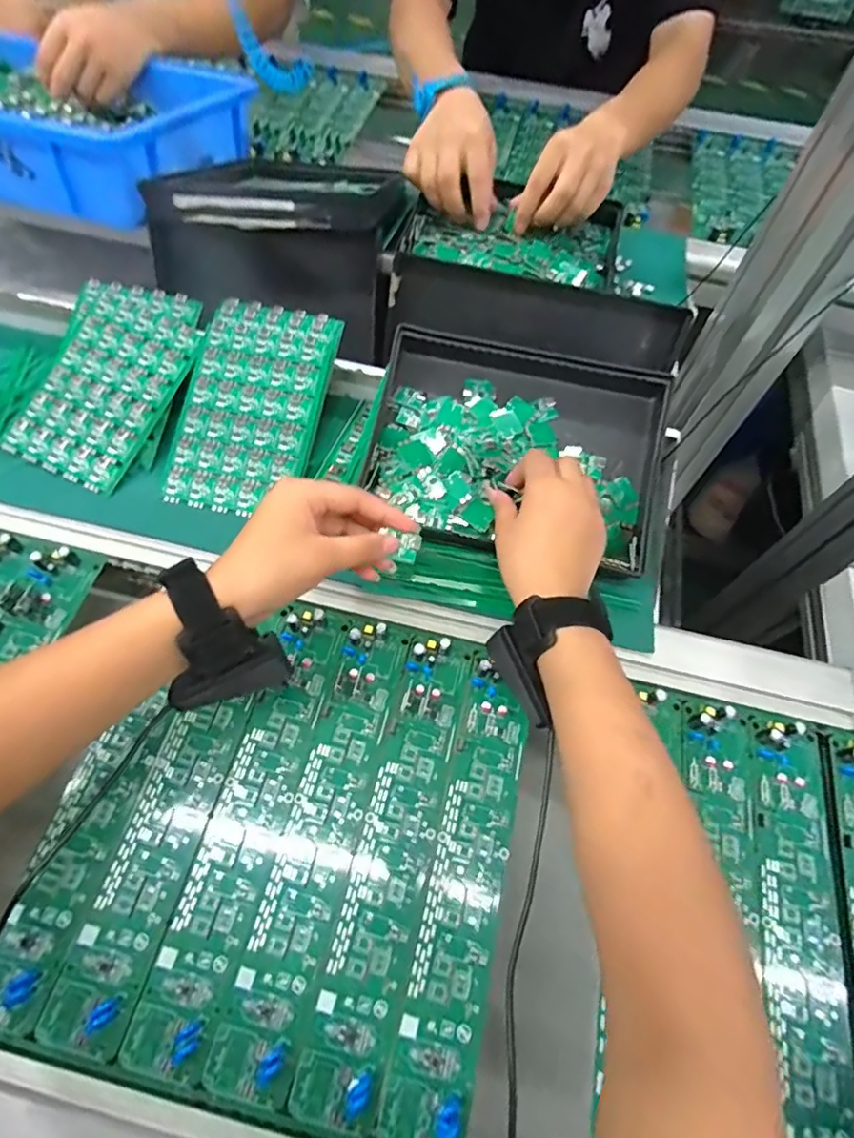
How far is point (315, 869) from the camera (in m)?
0.350
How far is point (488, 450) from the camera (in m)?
0.422
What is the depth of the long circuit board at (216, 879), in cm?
35.9
